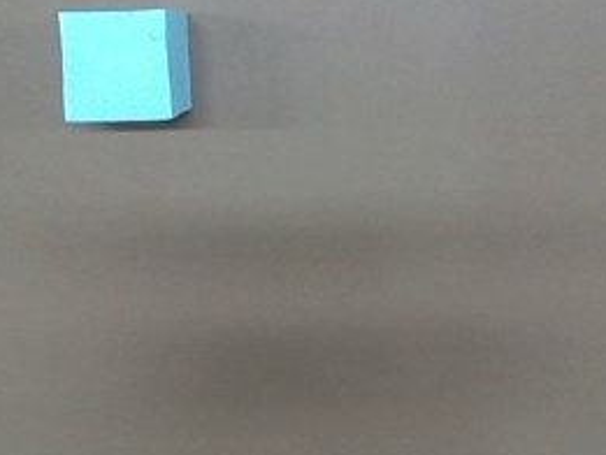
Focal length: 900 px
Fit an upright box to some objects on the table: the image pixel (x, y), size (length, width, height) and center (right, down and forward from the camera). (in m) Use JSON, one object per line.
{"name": "light blue cube", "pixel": [124, 66], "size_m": [0.068, 0.058, 0.054], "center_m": [-0.095, -0.093, 0.515]}

